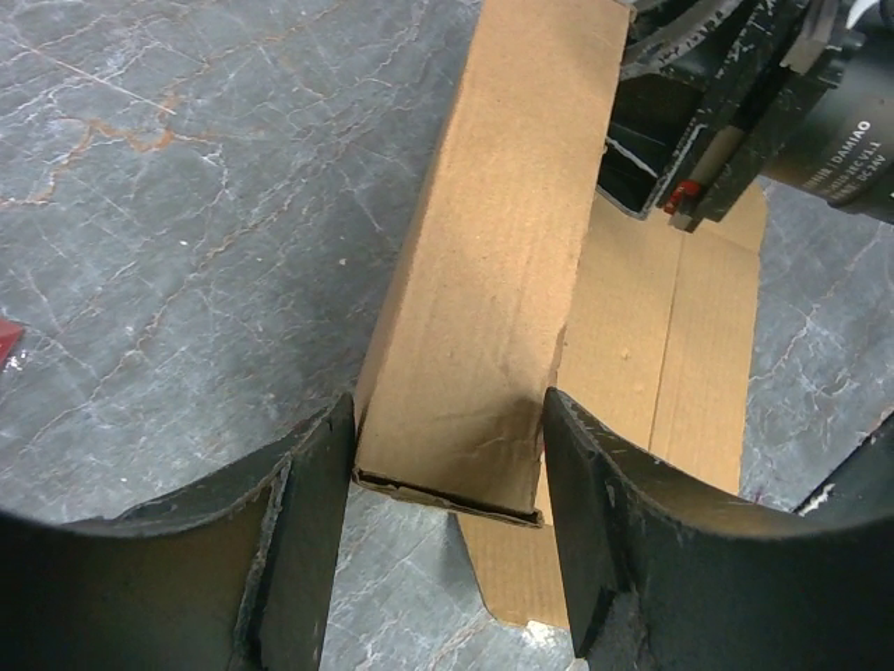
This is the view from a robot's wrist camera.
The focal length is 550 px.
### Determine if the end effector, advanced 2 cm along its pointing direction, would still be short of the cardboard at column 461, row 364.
No

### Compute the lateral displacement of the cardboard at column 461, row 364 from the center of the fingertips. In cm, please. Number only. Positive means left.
-0.4

